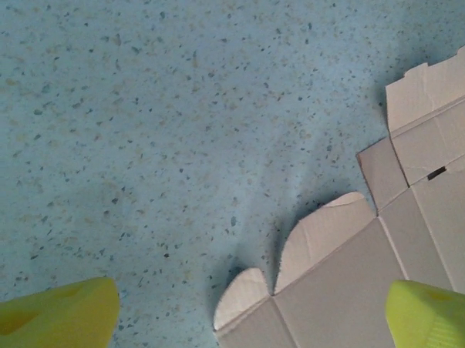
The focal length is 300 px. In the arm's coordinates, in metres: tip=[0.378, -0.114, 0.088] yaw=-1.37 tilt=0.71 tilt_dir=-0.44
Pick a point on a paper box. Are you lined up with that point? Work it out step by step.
Paper box: pixel (362, 285)
Where the gripper would land, going straight down: (187, 257)
Gap right in the image ~ 0.127 m
Gap up in the image ~ -0.029 m
Image right, in the arm's axes = (cos(yaw), sin(yaw)) = (cos(-1.37), sin(-1.37)) = (0.199, -0.980)
Image up, in the arm's axes = (-sin(yaw), cos(yaw)) = (0.980, 0.199)
Move = gap right * image right + gap up * image up = 0.127 * (0.199, -0.980) + (-0.029) * (0.980, 0.199) = (-0.003, -0.130) m
New position = tip + move = (0.378, -0.114) + (-0.003, -0.130) = (0.375, -0.244) m
Distance to move = sqrt((-0.003)**2 + (-0.130)**2) = 0.130 m
Lined up (within 0.02 m)? 0.130 >= 0.02, so no
